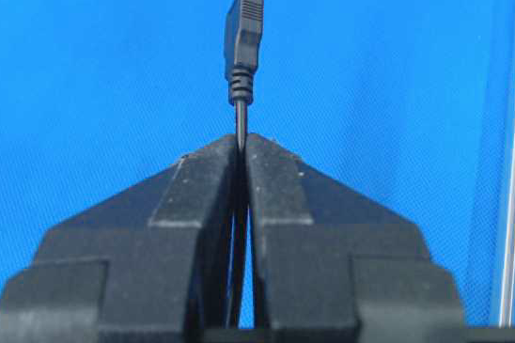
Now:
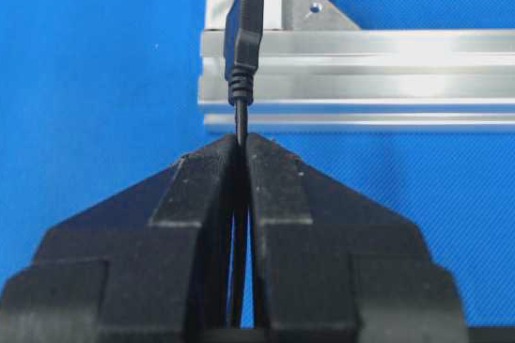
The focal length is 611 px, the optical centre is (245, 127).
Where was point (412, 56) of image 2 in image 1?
out of view
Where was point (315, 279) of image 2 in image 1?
on the gripper
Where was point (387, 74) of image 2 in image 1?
out of view
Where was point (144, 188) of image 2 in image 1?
on the gripper
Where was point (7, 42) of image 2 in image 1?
out of view
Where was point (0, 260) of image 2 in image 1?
out of view
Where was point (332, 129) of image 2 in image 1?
out of view
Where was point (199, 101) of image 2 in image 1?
out of view
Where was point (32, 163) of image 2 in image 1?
out of view
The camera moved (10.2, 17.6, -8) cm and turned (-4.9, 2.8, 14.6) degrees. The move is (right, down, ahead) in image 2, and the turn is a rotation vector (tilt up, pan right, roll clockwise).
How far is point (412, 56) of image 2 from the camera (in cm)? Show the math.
Match in image 1: out of view, so can't triangulate
Depth ≈ 22.2 cm
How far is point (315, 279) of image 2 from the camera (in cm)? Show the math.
Match in image 1: it moves with the camera, so can't triangulate
Depth ≈ 7.1 cm
